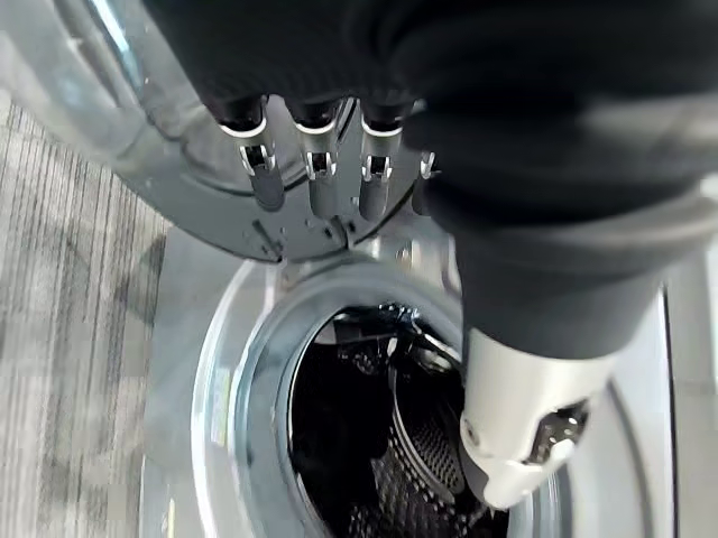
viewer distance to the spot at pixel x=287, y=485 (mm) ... 407
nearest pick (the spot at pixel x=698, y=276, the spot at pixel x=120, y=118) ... spot at pixel x=698, y=276
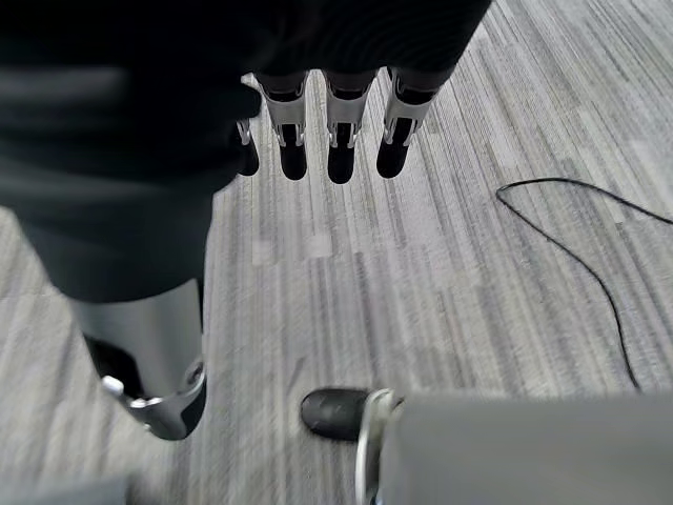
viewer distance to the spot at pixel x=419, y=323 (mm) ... 500
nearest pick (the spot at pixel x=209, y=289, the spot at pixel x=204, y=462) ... spot at pixel x=204, y=462
